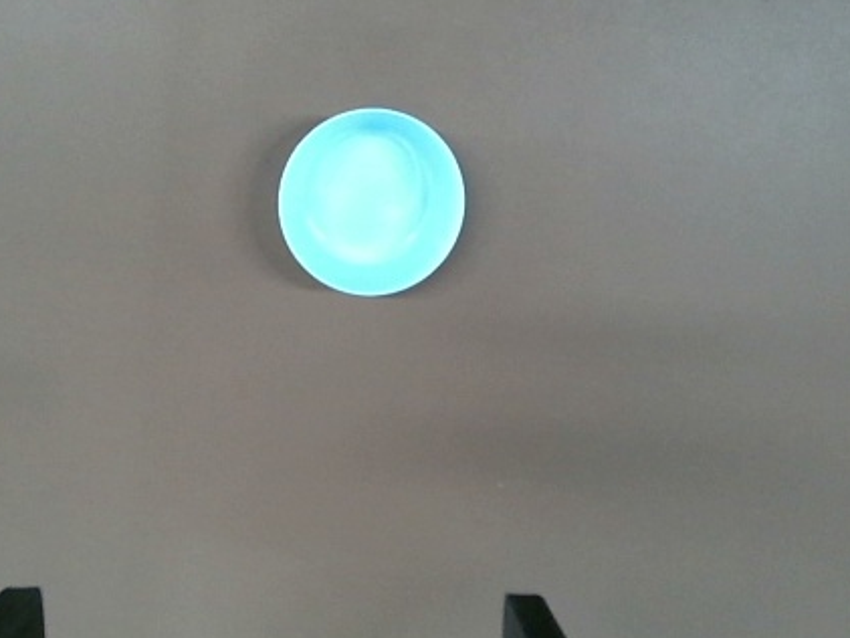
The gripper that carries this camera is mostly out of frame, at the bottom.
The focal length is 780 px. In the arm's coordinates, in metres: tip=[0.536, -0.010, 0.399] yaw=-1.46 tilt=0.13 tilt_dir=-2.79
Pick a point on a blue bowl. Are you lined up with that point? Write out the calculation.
Blue bowl: at (374, 192)
Spot straight below the gripper: (292, 273)
Gap right in the picture: about 0.057 m
Gap up in the picture: about 0.056 m
Picture right, in the arm's axes = (cos(yaw), sin(yaw)) = (cos(-1.46), sin(-1.46)) = (0.111, -0.994)
Picture up, in the arm's axes = (-sin(yaw), cos(yaw)) = (0.994, 0.111)
Move = gap right * picture right + gap up * picture up = 0.057 * (0.111, -0.994) + 0.056 * (0.994, 0.111) = (0.062, -0.050) m
Goal = tip + move = (0.536, -0.010) + (0.062, -0.050) = (0.598, -0.060) m
Distance to move = sqrt(0.062^2 + (-0.050)^2) = 0.080 m
Lined up (within 0.02 m)? 0.080 >= 0.02, so no
